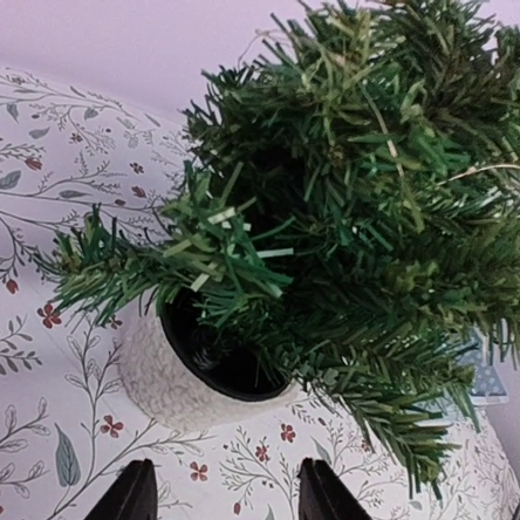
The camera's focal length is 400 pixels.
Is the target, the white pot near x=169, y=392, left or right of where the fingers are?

Left

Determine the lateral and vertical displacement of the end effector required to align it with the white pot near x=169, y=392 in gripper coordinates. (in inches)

Left 1.3 inches and down 2.4 inches

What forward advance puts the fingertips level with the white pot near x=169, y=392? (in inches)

3.9 inches

